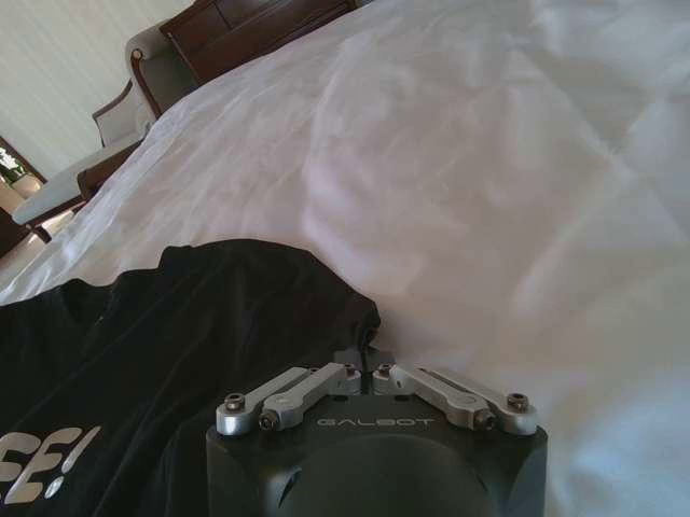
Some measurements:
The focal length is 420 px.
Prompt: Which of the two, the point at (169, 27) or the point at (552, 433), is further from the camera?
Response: the point at (169, 27)

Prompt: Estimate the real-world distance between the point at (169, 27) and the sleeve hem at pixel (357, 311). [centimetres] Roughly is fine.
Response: 296cm

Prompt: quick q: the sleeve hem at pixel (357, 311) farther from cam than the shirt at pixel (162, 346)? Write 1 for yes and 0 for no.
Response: 0

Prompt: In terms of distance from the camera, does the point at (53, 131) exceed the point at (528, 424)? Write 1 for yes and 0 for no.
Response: 1

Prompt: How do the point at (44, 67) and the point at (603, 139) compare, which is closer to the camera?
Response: the point at (603, 139)

